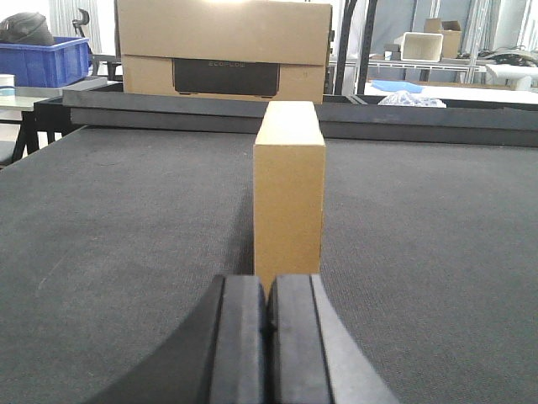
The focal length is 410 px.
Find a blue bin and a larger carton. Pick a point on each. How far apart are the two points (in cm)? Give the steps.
Blue bin: pixel (59, 65), depth ≈ 160.6 cm
Larger carton: pixel (253, 50), depth ≈ 95.4 cm
Difference in the image plane ≈ 77.5 cm
Depth difference = 160.6 - 95.4 = 65.2 cm
Total distance = sqrt(difference in the image plane^2 + depth difference^2) = sqrt(77.5^2 + 65.2^2) = 101.3 cm
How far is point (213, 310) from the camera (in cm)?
9.7
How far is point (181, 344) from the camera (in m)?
0.09
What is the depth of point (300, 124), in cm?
37.7
